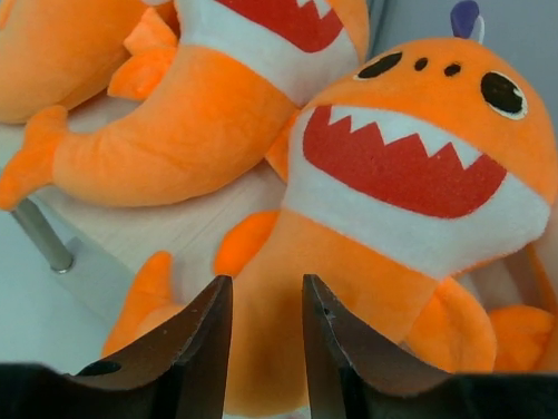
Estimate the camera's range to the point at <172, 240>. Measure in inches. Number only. 9.1
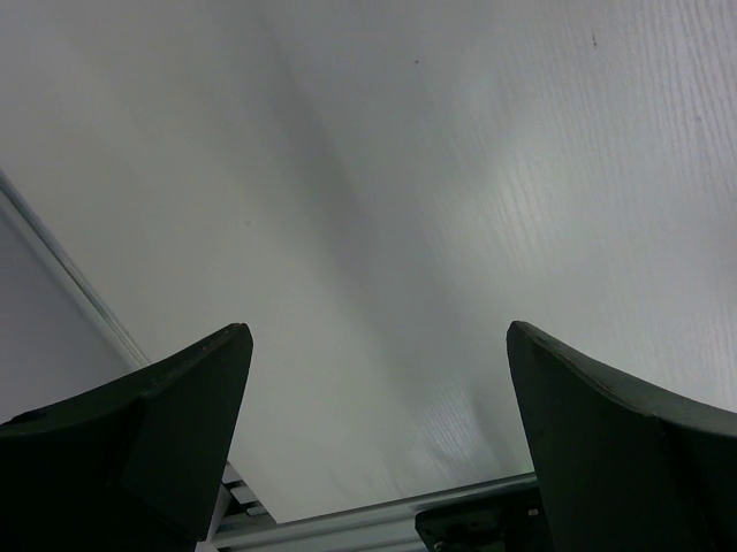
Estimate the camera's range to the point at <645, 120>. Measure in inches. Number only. 8.9
